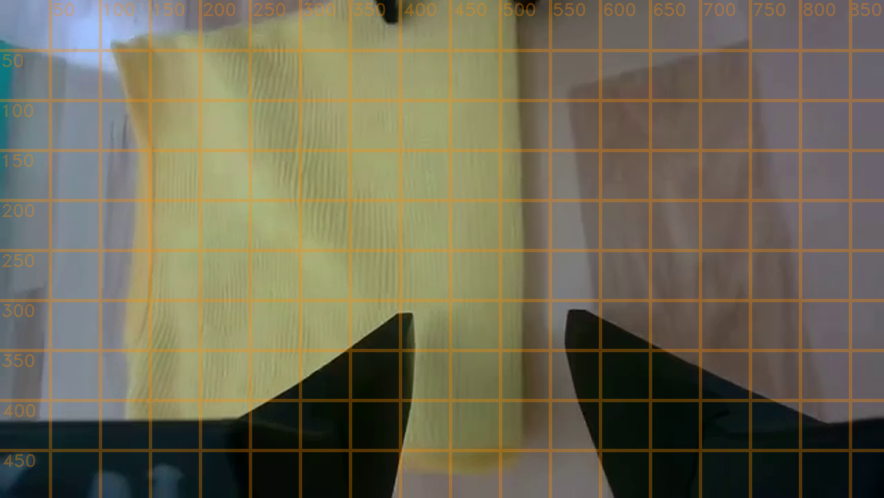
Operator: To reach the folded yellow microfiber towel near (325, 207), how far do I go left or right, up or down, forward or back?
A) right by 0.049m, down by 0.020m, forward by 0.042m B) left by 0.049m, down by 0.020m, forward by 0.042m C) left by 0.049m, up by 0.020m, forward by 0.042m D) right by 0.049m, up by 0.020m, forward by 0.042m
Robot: C
